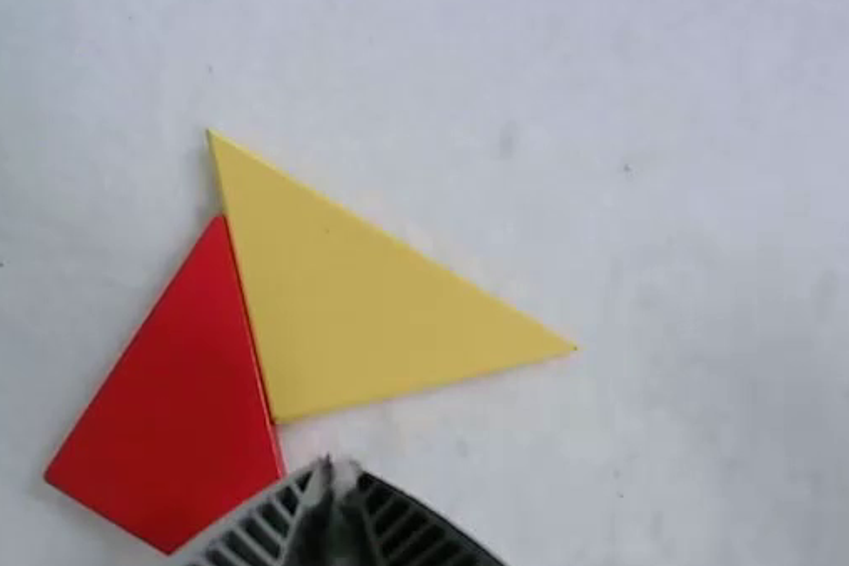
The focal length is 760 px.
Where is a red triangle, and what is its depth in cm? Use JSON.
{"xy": [174, 426], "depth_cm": 15.9}
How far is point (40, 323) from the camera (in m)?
0.162
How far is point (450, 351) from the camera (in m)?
0.158
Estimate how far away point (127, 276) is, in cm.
16.2
